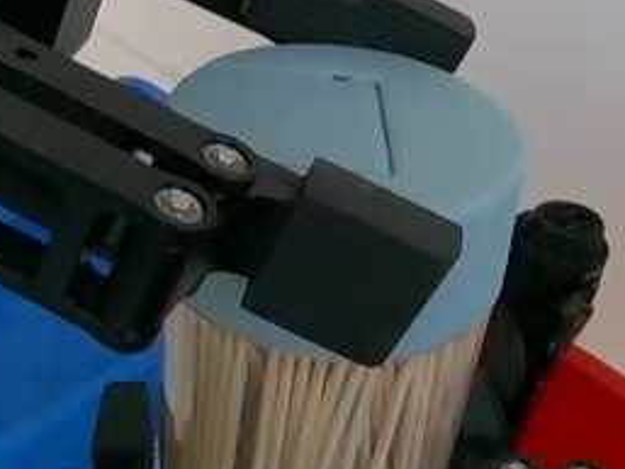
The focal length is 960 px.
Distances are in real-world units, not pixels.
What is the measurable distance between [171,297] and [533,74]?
0.46 m

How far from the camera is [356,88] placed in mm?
133

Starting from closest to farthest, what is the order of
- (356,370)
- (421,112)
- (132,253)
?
(132,253) → (356,370) → (421,112)

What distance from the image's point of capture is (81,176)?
0.09 m

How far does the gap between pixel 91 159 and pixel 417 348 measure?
49 millimetres

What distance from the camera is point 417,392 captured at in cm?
12.6

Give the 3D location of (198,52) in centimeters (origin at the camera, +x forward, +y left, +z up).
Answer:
(67.7, 8.2, 13.1)

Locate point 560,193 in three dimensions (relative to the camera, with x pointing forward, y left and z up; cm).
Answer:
(54.6, -13.9, 2.4)

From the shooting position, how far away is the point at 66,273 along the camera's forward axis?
95mm

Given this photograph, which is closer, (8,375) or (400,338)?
(400,338)

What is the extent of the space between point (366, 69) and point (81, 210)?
59 millimetres

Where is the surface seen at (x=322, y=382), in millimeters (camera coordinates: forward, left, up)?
(120, -1, -18)

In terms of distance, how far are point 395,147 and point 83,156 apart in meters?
0.04

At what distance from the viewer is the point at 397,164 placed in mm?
117

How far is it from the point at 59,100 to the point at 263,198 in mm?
23

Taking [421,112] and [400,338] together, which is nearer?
[400,338]

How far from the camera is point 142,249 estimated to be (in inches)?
3.66

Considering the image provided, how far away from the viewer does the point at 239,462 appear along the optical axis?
5.16 inches

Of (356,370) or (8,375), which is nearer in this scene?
(356,370)

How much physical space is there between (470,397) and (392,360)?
1.42 inches

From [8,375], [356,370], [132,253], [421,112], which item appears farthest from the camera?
[8,375]

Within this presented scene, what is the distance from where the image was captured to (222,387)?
4.94 inches

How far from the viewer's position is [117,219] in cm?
9.2
